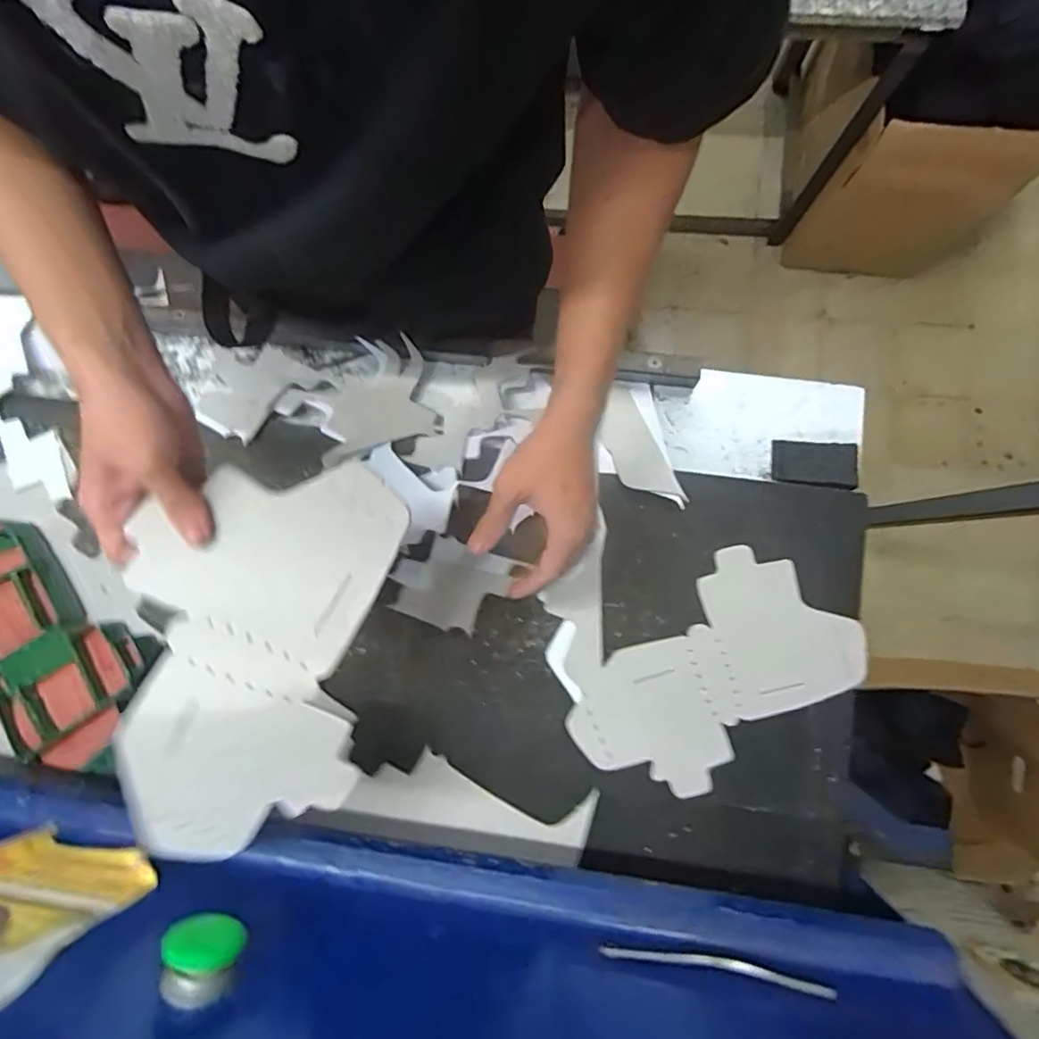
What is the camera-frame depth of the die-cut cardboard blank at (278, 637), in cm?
37.7
